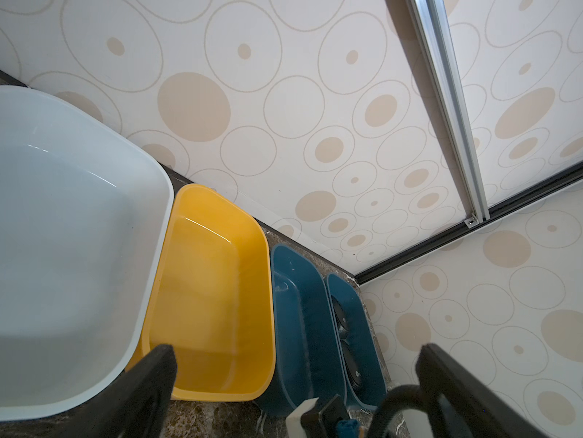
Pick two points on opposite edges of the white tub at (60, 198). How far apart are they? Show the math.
Real size ≈ 25.7 cm
Opposite edges: (60, 100), (60, 411)
Size in pixels = 411 - 100 = 311 px
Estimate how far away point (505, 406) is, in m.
0.064
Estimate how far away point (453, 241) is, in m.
0.788
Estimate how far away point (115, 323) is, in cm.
22.3
